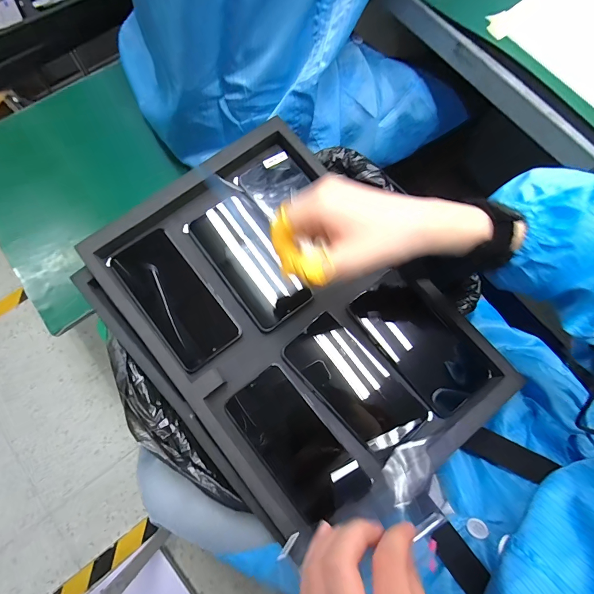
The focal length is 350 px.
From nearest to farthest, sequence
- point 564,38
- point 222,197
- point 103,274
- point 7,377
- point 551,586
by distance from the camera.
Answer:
point 551,586
point 103,274
point 222,197
point 564,38
point 7,377

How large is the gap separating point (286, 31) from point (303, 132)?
11.7 cm

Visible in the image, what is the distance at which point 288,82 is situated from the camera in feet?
1.539

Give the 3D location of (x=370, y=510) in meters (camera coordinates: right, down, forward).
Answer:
(0.075, 0.218, 0.356)

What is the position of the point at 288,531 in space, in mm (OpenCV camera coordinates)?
(-8, 222, 330)

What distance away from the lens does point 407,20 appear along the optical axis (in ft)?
1.639

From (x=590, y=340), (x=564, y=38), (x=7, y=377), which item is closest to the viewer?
(x=590, y=340)

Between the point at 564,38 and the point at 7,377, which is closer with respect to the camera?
the point at 564,38

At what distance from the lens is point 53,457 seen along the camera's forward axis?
93.4 cm

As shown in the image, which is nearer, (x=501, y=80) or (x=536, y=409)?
(x=536, y=409)

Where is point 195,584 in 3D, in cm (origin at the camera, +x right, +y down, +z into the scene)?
(-25.1, 71.3, 86.7)

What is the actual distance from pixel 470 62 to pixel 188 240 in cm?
44.2

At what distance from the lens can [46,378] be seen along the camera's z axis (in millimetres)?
975

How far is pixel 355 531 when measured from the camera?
19.9 centimetres

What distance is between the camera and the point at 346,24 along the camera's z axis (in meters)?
0.414

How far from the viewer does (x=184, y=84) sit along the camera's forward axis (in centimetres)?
43.5

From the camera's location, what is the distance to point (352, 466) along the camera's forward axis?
0.351 m

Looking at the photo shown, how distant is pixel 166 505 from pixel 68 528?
0.673 m

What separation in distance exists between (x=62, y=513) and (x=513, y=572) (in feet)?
3.487

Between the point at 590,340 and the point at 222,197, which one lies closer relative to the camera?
the point at 590,340

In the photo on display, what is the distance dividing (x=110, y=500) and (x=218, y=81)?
1.002m

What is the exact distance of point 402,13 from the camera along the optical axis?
0.500m

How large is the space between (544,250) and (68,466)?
44.89 inches
